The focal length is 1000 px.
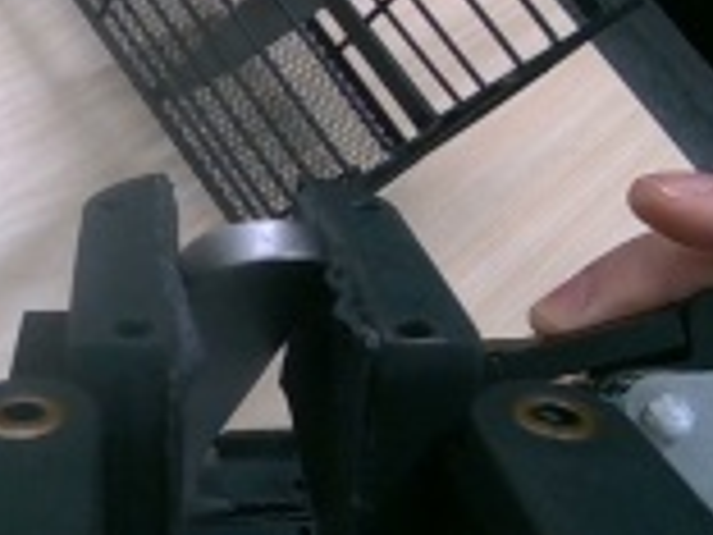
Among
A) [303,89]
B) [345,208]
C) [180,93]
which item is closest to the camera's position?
[345,208]

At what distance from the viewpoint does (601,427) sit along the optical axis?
0.267 ft

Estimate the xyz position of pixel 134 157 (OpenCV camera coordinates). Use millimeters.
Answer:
(-81, -40, 354)

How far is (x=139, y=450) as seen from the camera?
82mm

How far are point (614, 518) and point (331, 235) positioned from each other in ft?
0.154

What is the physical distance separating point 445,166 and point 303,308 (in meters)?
0.324

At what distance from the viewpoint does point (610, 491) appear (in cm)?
7.3

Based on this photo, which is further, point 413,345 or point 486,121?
point 486,121

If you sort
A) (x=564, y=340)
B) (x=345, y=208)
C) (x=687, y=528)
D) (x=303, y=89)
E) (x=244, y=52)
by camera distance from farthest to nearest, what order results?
1. (x=303, y=89)
2. (x=244, y=52)
3. (x=564, y=340)
4. (x=345, y=208)
5. (x=687, y=528)

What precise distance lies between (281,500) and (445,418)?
13.3cm

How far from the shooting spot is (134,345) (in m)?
0.081

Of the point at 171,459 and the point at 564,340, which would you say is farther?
the point at 564,340

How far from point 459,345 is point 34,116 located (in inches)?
11.29

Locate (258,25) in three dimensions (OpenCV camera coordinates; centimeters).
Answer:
(-3.1, -7.6, 30.9)

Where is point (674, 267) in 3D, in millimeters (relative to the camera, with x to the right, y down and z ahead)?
(57, 0, 200)

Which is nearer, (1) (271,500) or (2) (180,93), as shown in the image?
(1) (271,500)

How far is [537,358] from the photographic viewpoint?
20.4cm

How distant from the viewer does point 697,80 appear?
4.079ft

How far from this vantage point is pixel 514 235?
17.14 inches

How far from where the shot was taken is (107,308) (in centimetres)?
8.6

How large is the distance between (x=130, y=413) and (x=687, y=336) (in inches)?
5.48

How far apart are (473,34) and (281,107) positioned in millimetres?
119

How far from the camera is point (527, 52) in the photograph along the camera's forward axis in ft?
1.560
